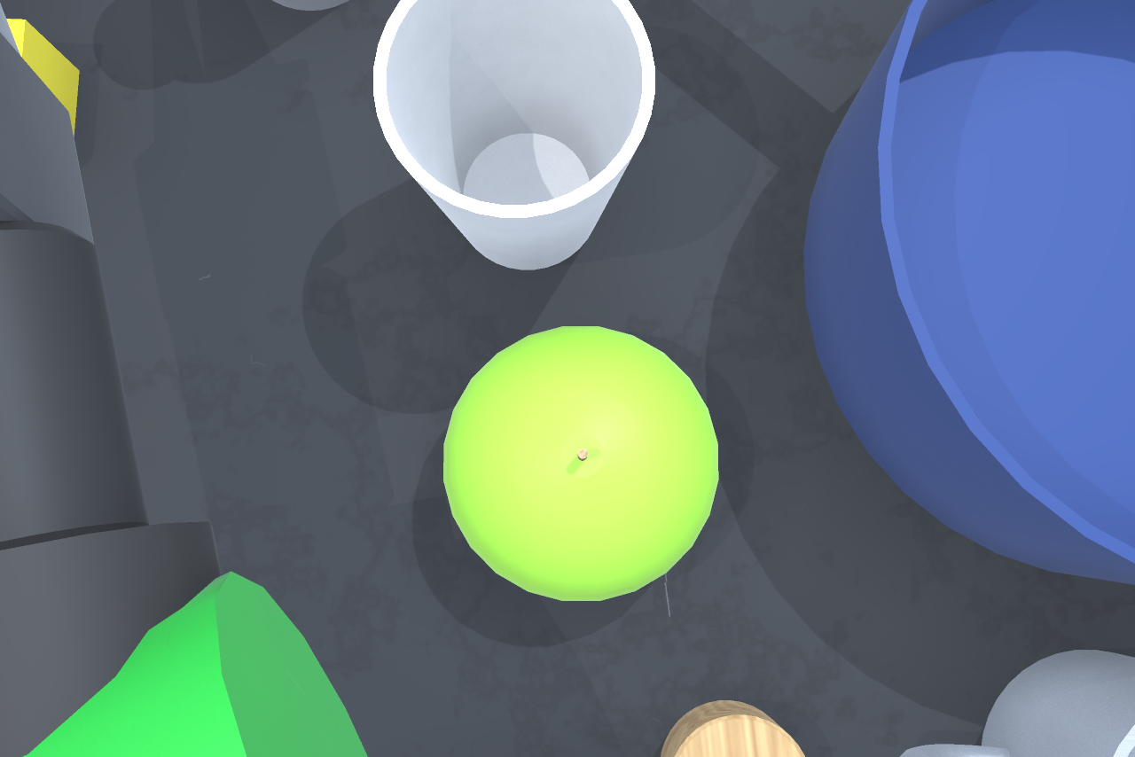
Prompt: Need depth of the spot at x=662, y=339 from the camera. (in centimetres) Just the number.
Response: 42.3

Prompt: What's the distance to the cup at x=516, y=114 from the camera position (centimetres)? Just the number.
Response: 41.1

Prompt: Estimate, in the real 3D scene, the distance from the cup at x=516, y=114 to the spot at x=432, y=397. (in centimetres) Just the number.
Response: 9.1

Prompt: Which of the spot at x=641, y=378 and the spot at x=1095, y=321 is at the front, depth-wise?
Response: spot at x=641, y=378

Prompt: Find the depth of the spot at x=423, y=417. (in centimetres) Just the number.
Response: 42.0

Prompt: Of the two, the spot at x=412, y=87 and the spot at x=241, y=324, which is closest to the camera?
Response: spot at x=412, y=87

Prompt: How far are the spot at x=423, y=417 and the spot at x=241, y=324 from each other (centimetres)? Just the number.
Response: 6.4

